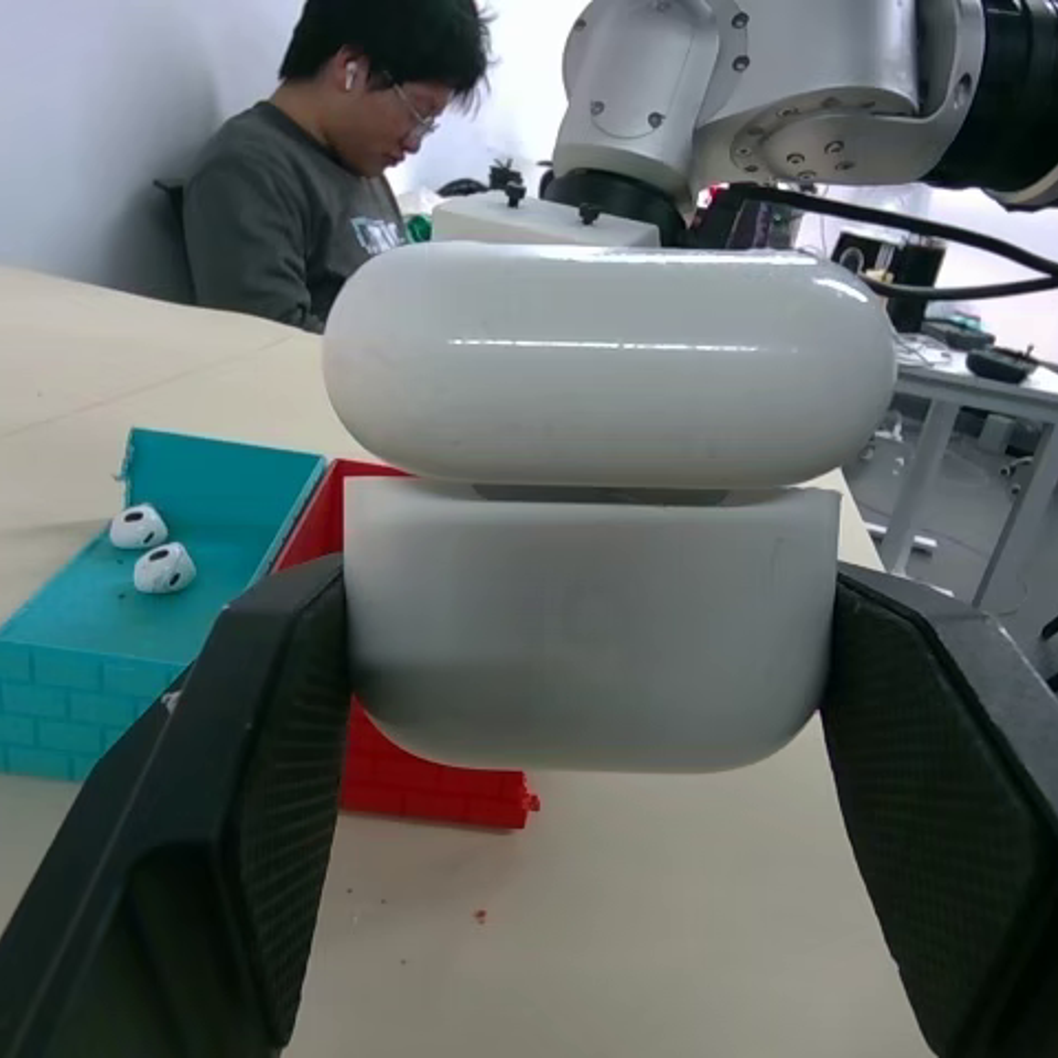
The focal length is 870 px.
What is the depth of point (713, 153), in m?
0.28
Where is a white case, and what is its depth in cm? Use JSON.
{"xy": [594, 505], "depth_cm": 8.2}
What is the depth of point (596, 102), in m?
0.27
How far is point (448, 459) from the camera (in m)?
0.08
